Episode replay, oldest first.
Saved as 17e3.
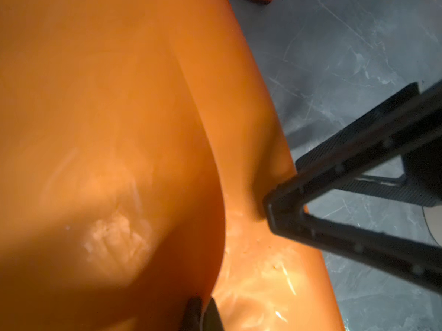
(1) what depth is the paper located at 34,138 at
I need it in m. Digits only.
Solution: 0.075
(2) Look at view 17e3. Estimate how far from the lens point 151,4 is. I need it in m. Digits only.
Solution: 0.091
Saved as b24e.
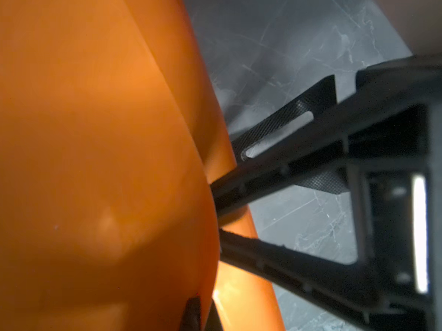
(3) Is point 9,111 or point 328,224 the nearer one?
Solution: point 9,111
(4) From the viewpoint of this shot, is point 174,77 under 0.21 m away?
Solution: yep
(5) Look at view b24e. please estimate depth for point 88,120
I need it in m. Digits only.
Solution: 0.093
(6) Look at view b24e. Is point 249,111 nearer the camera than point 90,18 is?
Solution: nope
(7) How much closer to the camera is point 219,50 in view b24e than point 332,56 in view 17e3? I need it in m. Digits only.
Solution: 0.045
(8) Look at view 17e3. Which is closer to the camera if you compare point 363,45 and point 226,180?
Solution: point 226,180
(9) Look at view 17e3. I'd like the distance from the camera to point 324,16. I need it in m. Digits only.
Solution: 0.224
